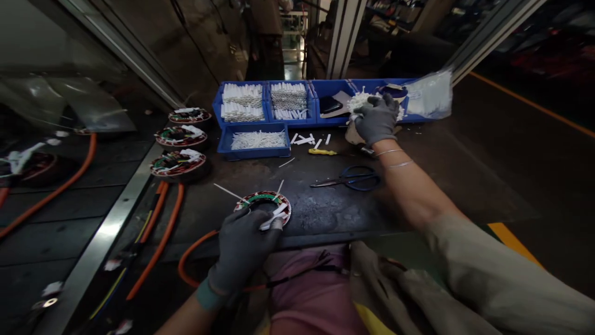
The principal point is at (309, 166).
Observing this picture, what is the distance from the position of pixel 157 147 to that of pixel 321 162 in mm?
539

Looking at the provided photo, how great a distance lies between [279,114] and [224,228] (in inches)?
20.44

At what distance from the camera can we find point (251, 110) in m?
0.484

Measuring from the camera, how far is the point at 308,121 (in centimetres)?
49.2

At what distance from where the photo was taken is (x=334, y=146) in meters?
0.485

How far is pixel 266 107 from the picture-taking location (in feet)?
1.503

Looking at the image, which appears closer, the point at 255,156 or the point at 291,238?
the point at 291,238

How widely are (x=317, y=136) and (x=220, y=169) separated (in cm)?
34.2

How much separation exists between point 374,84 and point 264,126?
1.569 feet

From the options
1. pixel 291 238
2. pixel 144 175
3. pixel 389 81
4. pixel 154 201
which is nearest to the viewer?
pixel 291 238

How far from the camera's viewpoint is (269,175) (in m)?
0.422

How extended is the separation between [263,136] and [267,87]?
229 millimetres

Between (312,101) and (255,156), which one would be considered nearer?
(255,156)

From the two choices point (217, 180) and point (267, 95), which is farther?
point (267, 95)

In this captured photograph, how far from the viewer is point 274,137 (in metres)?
0.484

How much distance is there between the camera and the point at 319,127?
0.548 m

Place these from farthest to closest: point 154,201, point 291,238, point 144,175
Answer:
1. point 144,175
2. point 154,201
3. point 291,238

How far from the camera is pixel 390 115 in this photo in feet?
1.043

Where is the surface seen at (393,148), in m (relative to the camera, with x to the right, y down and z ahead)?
(0.181, -0.052, 0.313)

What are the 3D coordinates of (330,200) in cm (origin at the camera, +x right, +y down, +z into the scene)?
(5.7, 11.9, 37.9)

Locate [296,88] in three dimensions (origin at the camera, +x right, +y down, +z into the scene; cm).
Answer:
(-4.5, -37.6, 53.2)

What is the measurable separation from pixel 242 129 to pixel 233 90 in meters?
0.180

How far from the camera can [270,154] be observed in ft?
1.405
